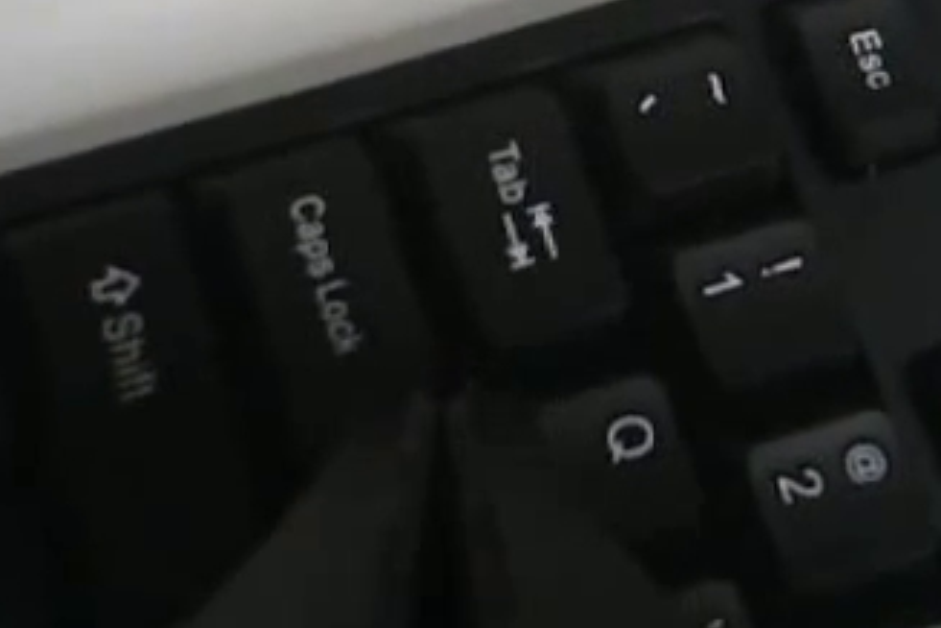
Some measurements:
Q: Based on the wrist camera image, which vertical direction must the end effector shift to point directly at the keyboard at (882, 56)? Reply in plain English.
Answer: I'd say up.
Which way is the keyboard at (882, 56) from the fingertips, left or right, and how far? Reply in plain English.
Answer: Estimate: 4.5 cm right.
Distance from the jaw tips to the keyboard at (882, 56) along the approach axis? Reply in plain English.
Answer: 3.4 cm.
